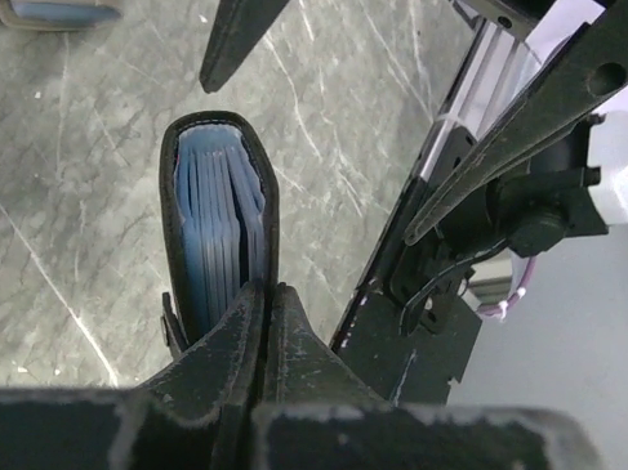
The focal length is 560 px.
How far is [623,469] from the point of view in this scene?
0.610m

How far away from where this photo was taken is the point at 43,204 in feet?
1.000

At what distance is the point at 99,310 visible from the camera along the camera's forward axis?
1.025ft

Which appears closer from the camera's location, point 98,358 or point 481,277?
point 98,358

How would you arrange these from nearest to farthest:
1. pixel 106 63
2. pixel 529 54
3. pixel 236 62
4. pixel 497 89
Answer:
pixel 236 62
pixel 106 63
pixel 497 89
pixel 529 54

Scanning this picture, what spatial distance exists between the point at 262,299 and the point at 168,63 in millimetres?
287

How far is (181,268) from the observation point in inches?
5.34

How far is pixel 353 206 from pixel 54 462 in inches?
16.52

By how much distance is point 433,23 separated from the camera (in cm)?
56.0

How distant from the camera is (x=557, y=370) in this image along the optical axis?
56.8 centimetres

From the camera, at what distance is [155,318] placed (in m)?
0.331

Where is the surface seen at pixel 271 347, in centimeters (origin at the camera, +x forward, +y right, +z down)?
(9.8, -0.8, 2.0)

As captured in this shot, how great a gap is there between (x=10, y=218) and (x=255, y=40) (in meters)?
0.178

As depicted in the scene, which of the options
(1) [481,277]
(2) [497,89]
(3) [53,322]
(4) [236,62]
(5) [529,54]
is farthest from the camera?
(5) [529,54]

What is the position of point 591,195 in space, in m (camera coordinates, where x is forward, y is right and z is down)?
(0.369, 0.181, -0.026)

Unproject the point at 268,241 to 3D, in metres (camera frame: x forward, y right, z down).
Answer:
(0.143, -0.012, 0.002)

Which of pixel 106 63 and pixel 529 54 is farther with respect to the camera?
pixel 529 54

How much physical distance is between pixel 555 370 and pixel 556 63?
0.484 metres

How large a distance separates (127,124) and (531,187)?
0.274 metres

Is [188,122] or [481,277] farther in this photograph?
[481,277]

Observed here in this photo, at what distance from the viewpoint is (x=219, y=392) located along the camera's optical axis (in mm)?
78

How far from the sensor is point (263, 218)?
0.144 metres

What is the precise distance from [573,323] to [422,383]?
0.813 feet
